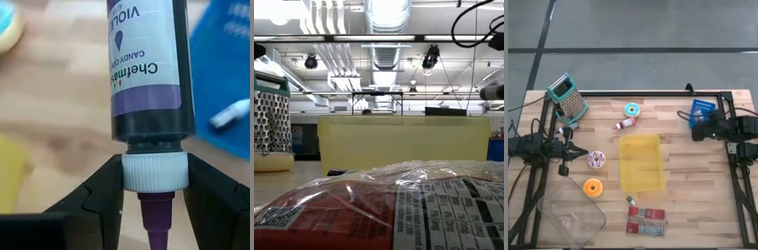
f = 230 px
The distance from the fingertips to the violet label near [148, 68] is 4.6 centimetres.
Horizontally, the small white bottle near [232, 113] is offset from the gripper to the right.
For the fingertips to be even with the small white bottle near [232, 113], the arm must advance 13.6 centimetres.
